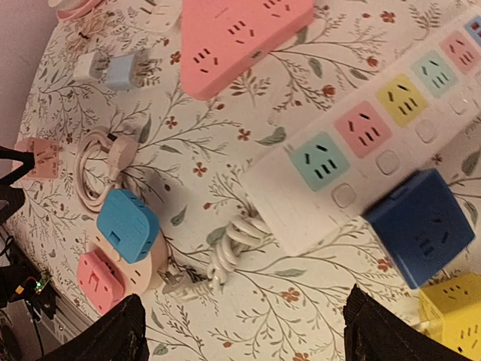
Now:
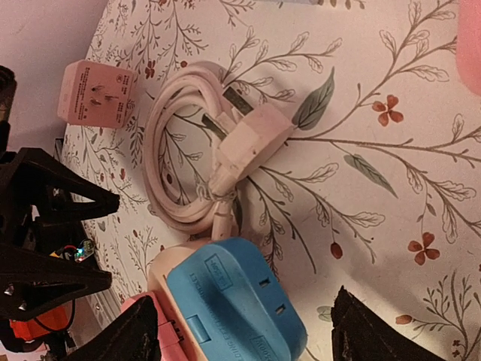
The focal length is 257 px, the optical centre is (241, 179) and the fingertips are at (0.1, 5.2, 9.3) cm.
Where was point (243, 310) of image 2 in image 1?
[128, 211]
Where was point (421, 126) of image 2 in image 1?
[184, 123]
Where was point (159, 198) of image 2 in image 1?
[87, 204]
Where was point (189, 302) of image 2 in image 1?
[107, 225]
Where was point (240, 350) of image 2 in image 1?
[132, 233]
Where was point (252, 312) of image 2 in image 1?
[131, 210]
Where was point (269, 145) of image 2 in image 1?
[126, 149]
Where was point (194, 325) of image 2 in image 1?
[112, 238]
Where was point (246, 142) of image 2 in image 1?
[116, 149]
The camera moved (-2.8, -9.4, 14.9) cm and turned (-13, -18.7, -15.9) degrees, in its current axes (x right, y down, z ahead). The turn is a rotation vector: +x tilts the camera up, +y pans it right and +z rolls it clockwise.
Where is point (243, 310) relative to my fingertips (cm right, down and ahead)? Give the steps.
In image 1: (128, 211)
Lens distortion: too large to triangulate
Depth ≈ 9.1 cm
Right of the camera ≈ 0.1 cm
Down from the camera ≈ 5.1 cm
From the fingertips = (right, down, depth) − fingertips = (0.1, 5.1, 9.1) − (0.1, 5.2, 9.3) = (0.0, -0.1, -0.2) cm
Would closing now pinch that exact spot? yes
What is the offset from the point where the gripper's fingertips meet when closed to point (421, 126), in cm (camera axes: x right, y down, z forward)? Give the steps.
In image 1: (184, 123)
Lens distortion: too large to triangulate
Depth ≈ 8.9 cm
Right of the camera ≈ 7.6 cm
Down from the camera ≈ -2.2 cm
From the fingertips = (right, down, depth) − fingertips = (7.6, -2.2, 8.9) − (0.1, 5.2, 9.3) = (7.5, -7.4, -0.4) cm
Would closing now pinch that exact spot? no
